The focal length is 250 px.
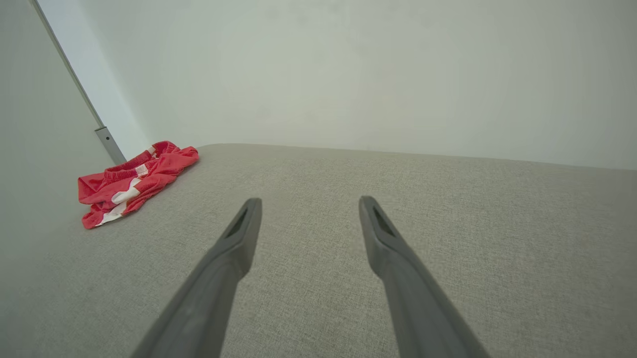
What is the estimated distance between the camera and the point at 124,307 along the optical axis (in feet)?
0.765

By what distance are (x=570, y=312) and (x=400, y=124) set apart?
1.559 feet

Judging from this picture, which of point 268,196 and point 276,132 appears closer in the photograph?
point 268,196

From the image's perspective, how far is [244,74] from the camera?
26.42 inches

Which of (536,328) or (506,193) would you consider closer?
(536,328)

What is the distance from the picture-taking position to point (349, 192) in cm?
31.4

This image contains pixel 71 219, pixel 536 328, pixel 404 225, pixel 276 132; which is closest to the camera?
pixel 536 328

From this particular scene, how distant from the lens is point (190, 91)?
0.787 metres

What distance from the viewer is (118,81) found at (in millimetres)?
911

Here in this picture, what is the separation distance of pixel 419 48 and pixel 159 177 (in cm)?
53.8

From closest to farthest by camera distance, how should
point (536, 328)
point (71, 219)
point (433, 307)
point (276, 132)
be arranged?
point (433, 307)
point (536, 328)
point (71, 219)
point (276, 132)

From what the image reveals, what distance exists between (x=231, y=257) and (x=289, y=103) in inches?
25.15

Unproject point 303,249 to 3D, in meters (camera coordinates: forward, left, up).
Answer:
(0.245, 0.016, -0.053)

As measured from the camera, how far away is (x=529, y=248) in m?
0.206

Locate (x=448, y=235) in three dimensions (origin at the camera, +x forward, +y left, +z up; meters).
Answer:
(0.232, -0.123, -0.038)

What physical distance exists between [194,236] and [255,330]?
151 mm

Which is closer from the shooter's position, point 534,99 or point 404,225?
point 404,225

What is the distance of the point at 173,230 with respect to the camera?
0.307m

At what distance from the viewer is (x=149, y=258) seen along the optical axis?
27.6cm

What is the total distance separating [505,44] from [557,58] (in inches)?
3.38

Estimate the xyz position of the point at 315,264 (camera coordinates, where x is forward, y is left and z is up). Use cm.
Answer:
(22.9, 0.4, -6.4)

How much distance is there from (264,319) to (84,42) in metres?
1.182

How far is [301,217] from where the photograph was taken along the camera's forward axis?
286 mm
